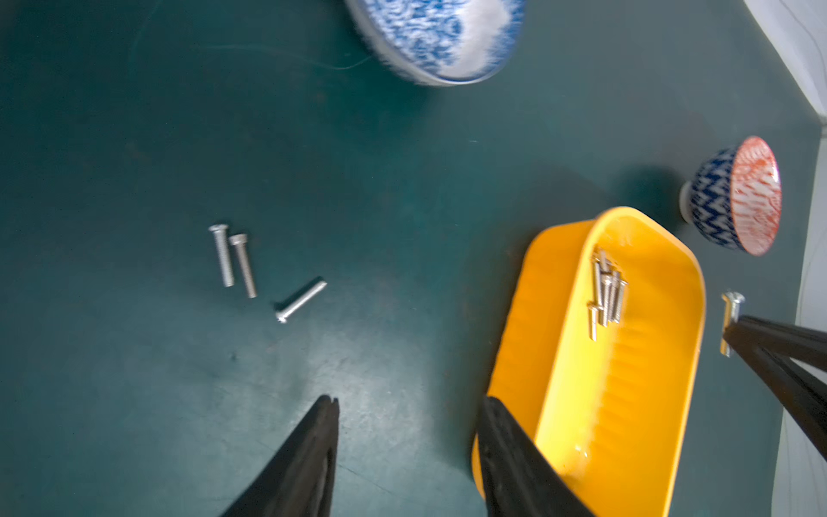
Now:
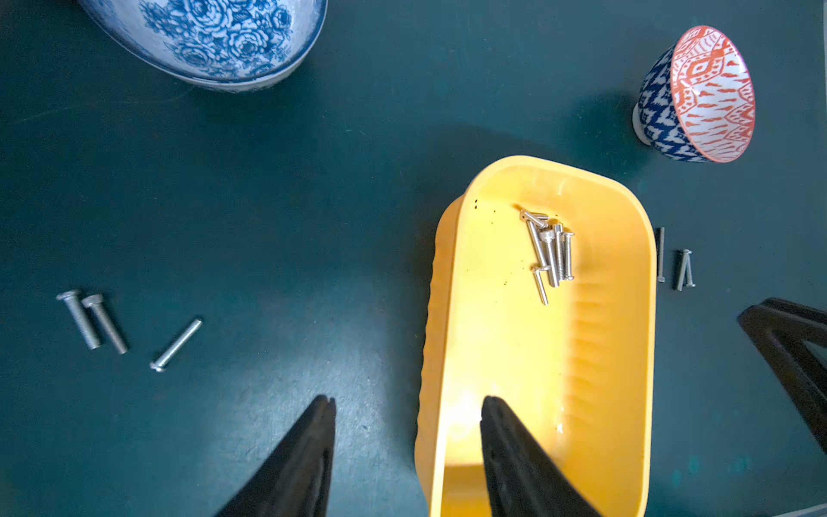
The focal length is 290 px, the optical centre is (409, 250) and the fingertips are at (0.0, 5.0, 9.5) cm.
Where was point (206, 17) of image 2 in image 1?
[391, 4]
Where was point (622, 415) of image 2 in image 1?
[650, 450]
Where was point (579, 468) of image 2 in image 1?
[597, 490]
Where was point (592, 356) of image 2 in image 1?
[625, 394]
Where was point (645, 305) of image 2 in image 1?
[688, 359]
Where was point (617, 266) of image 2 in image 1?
[663, 321]
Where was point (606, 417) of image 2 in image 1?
[630, 450]
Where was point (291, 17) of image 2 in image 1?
[464, 28]
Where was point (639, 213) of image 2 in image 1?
[700, 281]
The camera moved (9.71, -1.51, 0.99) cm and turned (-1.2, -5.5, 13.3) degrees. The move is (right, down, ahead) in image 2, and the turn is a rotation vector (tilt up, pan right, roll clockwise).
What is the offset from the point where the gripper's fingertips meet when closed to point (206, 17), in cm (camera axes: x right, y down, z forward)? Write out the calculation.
Match in image 1: (391, 4)
Lens distortion: small
Corrected for the turn = (391, 4) rotated by (1.2, 5.5, -13.3) degrees = (361, 4)
Parallax in x = 361 - 206 = 155 px
Pixels from centre = 361 - 409 = -48 px
Depth = (focal length * move right - pixels from centre * move ahead) / parallax = (290 * 9.71 - (-48) * 0.99) / 155 = (2815.9 - (-47.52)) / 155 = 2863.42 / 155 = 18.5 cm
Right of the camera ≈ -13.0 cm
Down from the camera ≈ -14.0 cm
From the fingertips = (right, down, depth) - fingertips = (-13.0, -14.0, 18.5) - (0.0, 5.0, 9.5) = (-13.0, -19.0, 9.0) cm
Is that point where the fingertips would close? no
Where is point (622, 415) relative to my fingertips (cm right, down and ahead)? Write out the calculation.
Match in image 1: (650, 450)
Lens distortion: small
Corrected for the turn = (650, 450) rotated by (1.2, 5.5, -13.3) degrees = (742, 391)
Parallax in x = 742 - 622 = 120 px
Pixels from centre = 742 - 409 = 333 px
Depth = (focal length * move right - pixels from centre * move ahead) / parallax = (290 * 9.71 - 333 * 0.99) / 120 = (2815.9 - 329.67) / 120 = 2486.23 / 120 = 20.7 cm
Right of the camera ≈ 15.2 cm
Down from the camera ≈ 11.0 cm
From the fingertips = (right, down, depth) - fingertips = (15.2, 11.0, 20.7) - (0.0, 5.0, 9.5) = (15.2, 6.0, 11.2) cm
Is that point where the fingertips would close? no
